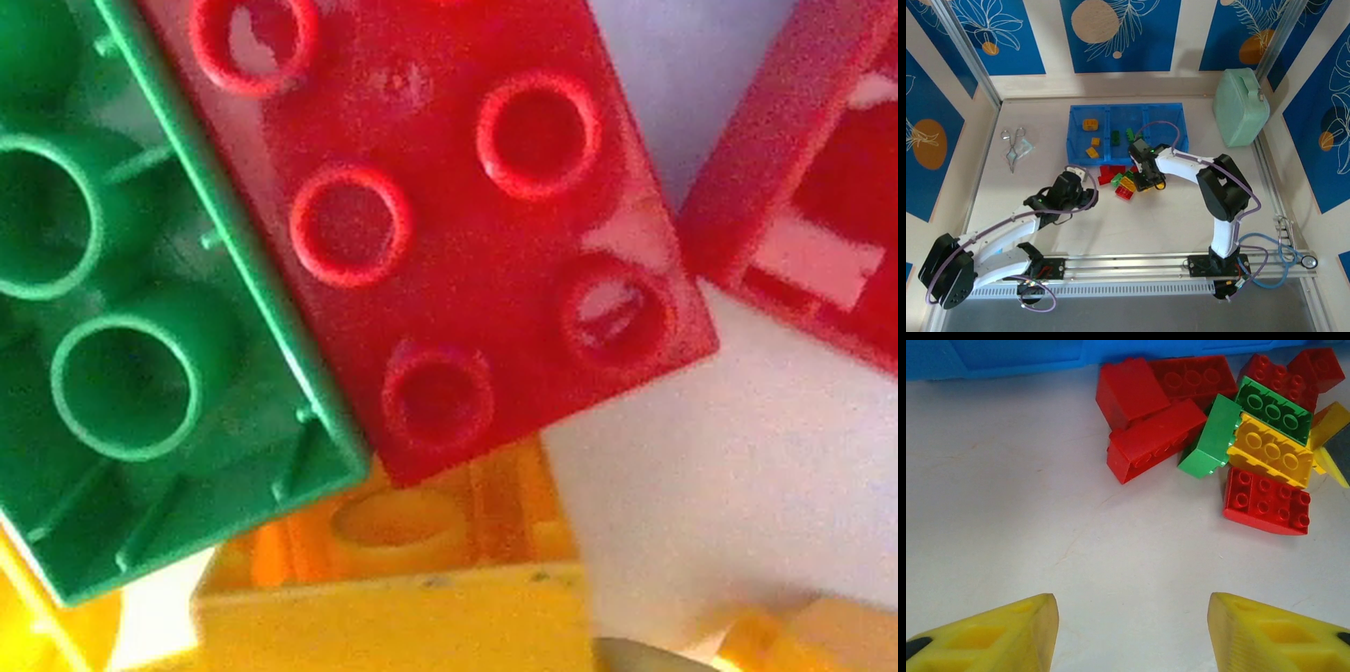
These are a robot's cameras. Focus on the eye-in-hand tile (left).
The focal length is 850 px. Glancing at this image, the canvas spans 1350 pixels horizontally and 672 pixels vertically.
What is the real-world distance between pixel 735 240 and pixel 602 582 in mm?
49

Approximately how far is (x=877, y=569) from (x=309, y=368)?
0.074 meters

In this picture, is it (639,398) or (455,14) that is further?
(639,398)

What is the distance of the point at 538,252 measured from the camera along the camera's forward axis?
0.231 feet

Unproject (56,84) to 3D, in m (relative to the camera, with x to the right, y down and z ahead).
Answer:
(-0.034, -0.022, 0.073)

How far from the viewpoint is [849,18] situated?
0.221 ft

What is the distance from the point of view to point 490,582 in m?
0.065

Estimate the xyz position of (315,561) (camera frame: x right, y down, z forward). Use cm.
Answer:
(-1.3, 2.1, 7.9)

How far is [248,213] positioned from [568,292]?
27 mm

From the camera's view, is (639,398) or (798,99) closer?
(798,99)

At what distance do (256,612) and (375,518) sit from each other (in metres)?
0.019

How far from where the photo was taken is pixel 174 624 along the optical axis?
0.102 m

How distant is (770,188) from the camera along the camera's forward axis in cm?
6.7

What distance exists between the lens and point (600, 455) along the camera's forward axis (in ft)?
0.315

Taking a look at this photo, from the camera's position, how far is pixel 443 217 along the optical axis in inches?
2.73

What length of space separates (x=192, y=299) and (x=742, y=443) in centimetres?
6.2

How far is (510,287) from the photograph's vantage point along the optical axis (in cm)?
7.1

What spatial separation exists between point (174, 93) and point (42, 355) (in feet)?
0.099

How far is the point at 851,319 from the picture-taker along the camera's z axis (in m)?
0.076

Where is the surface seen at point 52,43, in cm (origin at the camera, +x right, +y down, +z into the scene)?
(-3.3, -2.5, 7.1)
